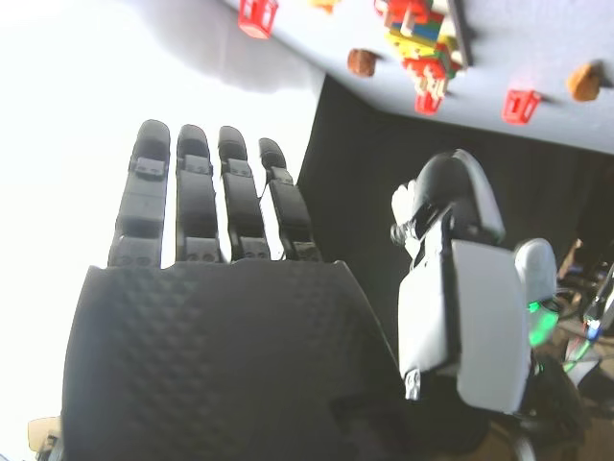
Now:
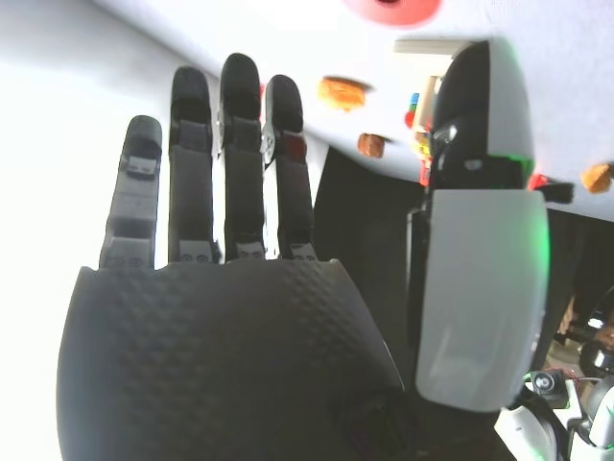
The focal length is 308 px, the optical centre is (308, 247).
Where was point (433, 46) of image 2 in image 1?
out of view
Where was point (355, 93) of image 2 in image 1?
out of view
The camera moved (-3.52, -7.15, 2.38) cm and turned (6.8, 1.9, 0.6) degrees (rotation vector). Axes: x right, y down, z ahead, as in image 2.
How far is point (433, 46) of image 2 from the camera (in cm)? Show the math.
Match in image 1: out of view, so can't triangulate
Estimated depth ≈ 19.7 cm
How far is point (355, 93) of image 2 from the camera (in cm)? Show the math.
Match in image 1: out of view, so can't triangulate
Estimated depth ≈ 30.7 cm
